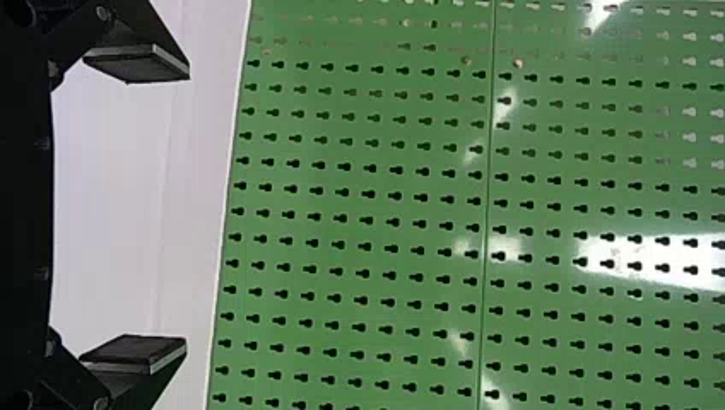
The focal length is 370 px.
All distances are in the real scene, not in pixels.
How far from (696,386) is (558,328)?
0.257 metres

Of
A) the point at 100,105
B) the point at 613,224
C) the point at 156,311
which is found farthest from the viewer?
the point at 613,224

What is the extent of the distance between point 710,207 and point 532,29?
469 mm

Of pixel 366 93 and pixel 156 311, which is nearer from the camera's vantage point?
pixel 156 311

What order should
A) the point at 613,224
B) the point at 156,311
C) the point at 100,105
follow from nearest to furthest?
1. the point at 100,105
2. the point at 156,311
3. the point at 613,224

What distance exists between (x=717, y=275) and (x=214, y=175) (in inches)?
36.77

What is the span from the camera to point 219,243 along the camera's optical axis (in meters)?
0.697

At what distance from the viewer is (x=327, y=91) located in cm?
73.8

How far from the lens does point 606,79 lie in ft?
2.320

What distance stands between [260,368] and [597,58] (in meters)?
0.873

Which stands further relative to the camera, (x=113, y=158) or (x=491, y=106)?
(x=491, y=106)

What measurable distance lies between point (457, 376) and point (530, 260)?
25.2 centimetres

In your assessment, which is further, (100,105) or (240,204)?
(240,204)

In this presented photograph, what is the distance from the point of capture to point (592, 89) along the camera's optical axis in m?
0.706

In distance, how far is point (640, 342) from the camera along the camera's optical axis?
658mm

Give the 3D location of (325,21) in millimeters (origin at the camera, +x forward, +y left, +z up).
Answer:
(739, 72, 375)

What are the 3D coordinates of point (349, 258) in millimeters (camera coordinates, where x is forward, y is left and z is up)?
(691, 22, -96)

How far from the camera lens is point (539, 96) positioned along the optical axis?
70.9 cm

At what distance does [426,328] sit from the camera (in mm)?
674

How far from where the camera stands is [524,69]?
28.17 inches

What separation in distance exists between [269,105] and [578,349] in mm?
738

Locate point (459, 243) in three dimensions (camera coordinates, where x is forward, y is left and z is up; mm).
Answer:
(686, -181, -67)

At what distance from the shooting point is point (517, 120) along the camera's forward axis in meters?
0.706
